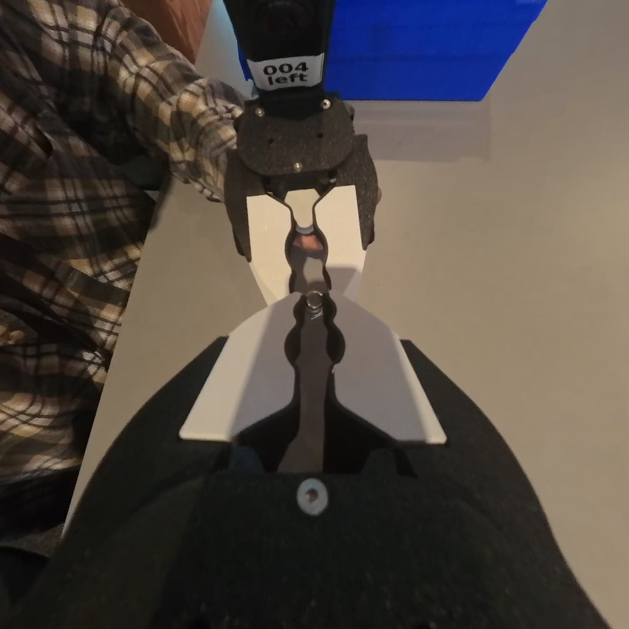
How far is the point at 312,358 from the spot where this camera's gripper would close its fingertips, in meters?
0.130

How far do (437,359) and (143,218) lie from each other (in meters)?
0.381

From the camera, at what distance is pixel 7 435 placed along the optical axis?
0.748ft

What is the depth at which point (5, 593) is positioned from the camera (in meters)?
0.277

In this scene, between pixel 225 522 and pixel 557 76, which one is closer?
pixel 225 522

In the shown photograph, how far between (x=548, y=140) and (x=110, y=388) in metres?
0.546

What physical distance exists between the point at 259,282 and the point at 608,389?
1.029 ft

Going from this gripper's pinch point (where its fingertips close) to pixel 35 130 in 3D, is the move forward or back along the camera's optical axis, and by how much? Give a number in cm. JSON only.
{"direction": "forward", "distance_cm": 9.2}

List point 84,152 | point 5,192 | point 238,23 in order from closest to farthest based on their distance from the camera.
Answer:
point 238,23
point 5,192
point 84,152

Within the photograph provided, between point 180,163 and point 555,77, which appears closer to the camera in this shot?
point 180,163

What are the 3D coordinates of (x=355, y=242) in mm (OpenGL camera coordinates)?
(25, 44, -161)

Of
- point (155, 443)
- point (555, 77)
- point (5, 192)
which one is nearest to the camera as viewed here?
point (155, 443)

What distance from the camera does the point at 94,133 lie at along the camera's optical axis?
0.297 metres

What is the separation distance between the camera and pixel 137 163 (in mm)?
356

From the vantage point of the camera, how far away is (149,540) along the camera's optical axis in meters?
0.043

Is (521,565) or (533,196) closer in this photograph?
(521,565)

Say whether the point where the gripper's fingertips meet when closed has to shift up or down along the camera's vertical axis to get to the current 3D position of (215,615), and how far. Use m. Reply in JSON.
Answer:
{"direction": "down", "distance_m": 0.051}

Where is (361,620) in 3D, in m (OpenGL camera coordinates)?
(0.006, -0.042, -0.037)

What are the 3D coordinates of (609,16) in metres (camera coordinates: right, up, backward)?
(0.366, 0.370, -0.328)

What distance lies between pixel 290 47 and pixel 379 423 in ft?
0.539

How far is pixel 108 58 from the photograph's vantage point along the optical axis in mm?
258

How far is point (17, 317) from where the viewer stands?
222 millimetres

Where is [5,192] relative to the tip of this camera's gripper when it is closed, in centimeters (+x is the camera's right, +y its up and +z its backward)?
(-25.6, 9.2, -7.5)

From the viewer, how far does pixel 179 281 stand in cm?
29.5

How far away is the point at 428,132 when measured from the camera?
312 mm

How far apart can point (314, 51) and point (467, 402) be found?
0.547ft

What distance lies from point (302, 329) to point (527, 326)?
8.50 inches
